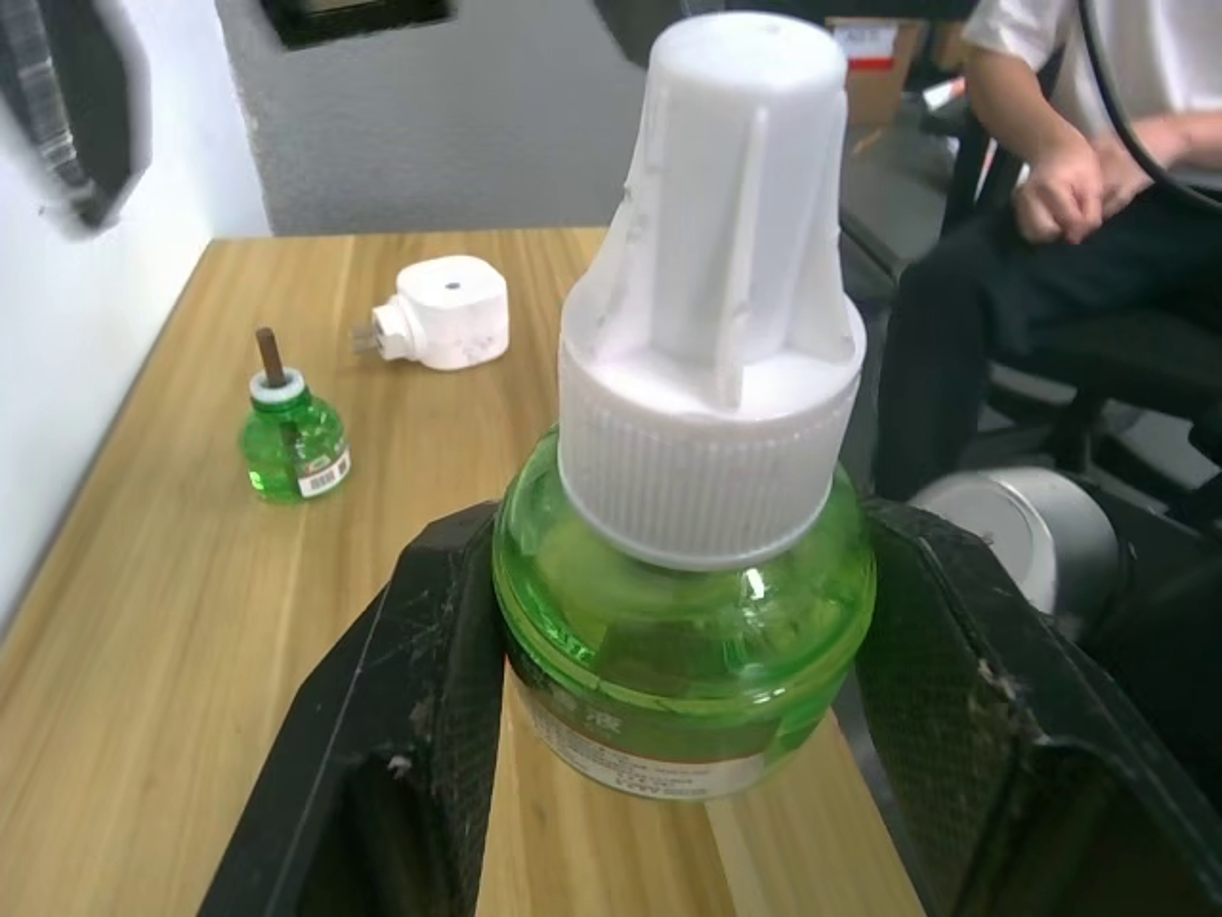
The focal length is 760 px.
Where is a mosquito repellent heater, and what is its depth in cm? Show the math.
Location: (443, 312)
Edge pixels: (371, 312), (506, 312)
Size in pixels = 506 - 371 = 135 px
True size ≈ 7.1 cm
Distance from the camera = focal length · true size / size in pixels = 760 · 7.1 / 135 = 40.0 cm
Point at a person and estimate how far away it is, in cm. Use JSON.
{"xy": [1068, 172], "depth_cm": 84.3}
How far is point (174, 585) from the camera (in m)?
0.29
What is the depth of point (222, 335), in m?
0.43
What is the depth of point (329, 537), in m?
0.32
